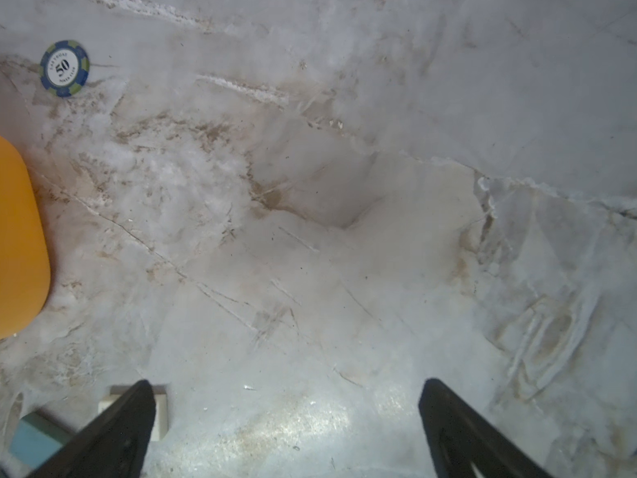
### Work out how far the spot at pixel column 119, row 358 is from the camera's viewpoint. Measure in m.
Approximately 0.179 m.

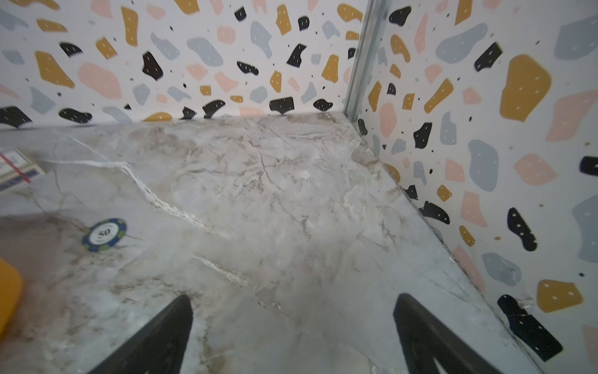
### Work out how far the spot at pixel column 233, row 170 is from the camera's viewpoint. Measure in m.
Approximately 0.324 m.

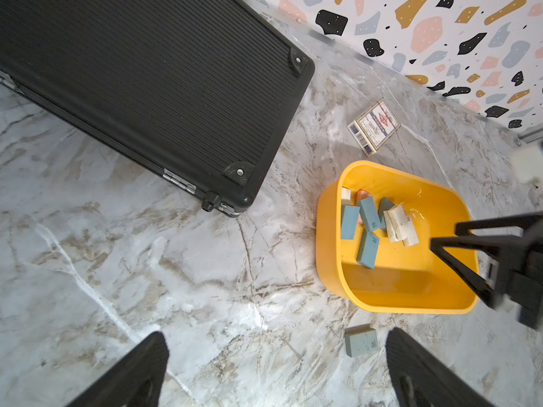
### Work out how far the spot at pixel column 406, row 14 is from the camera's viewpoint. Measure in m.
Approximately 0.385 m.

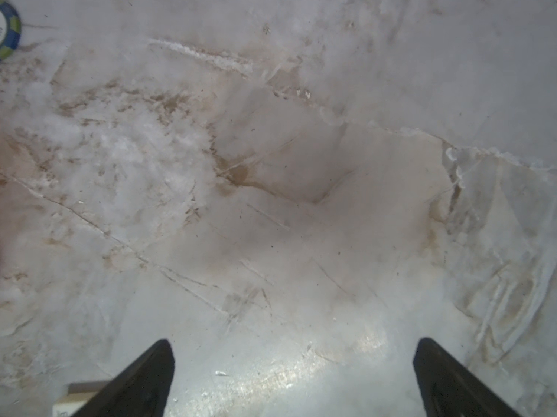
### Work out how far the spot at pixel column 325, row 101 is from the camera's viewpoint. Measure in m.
Approximately 0.154 m.

